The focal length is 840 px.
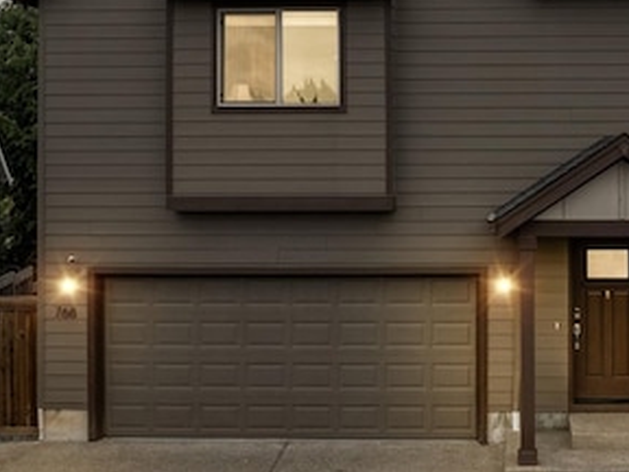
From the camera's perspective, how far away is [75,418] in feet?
39.2

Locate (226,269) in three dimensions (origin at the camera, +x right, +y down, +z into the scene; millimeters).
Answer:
(-1104, 416, 11459)

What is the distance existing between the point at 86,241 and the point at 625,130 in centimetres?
726

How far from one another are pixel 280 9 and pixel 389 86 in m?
1.70

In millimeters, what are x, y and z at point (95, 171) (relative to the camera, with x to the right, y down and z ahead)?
(-2810, -882, 11660)

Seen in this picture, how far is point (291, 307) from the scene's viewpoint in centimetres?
1151

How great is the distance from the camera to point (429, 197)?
10.9 m

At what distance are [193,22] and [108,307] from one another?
3.95 meters

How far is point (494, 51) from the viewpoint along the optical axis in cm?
1061

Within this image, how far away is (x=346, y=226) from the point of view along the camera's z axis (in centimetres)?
1107

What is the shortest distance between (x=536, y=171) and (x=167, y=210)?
4.87 metres

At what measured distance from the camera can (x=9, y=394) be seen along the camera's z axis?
12.4 m

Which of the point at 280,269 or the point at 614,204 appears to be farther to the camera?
the point at 280,269

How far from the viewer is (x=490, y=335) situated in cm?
1090

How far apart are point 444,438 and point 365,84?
15.6ft

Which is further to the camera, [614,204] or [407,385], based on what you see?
[407,385]

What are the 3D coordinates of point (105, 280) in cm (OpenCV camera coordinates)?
(-269, 55, 1194)

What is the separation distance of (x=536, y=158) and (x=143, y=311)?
560cm

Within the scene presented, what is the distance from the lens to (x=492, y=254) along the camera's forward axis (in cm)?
1082

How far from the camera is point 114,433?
12.1 meters

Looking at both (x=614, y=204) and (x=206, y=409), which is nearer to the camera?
(x=614, y=204)
